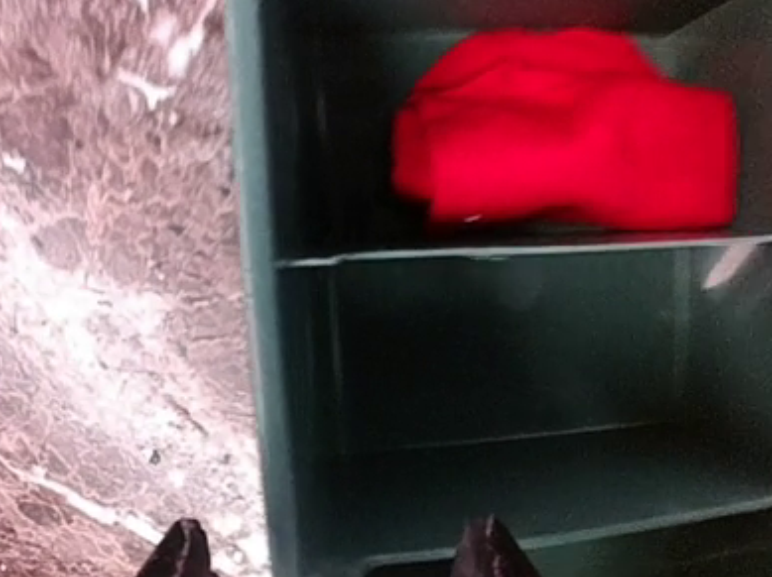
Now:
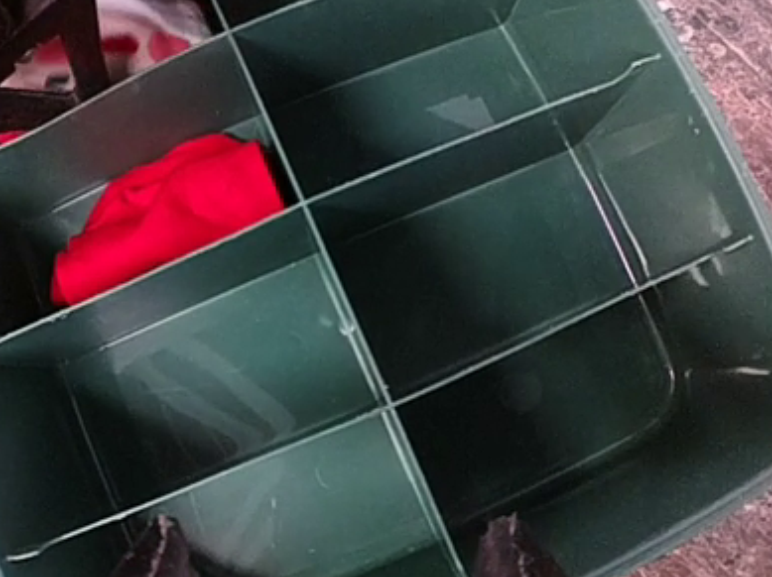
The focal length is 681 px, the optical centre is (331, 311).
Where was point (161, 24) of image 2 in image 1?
moved
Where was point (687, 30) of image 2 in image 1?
out of view
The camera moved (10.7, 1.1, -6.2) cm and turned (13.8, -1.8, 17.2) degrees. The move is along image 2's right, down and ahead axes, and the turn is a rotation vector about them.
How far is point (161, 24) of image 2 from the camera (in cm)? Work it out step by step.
In image 1: it moved, so can't triangulate
Depth by eye ≈ 21.4 cm
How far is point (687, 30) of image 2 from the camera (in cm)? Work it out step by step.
In image 1: out of view, so can't triangulate
Depth by eye ≈ 25.8 cm
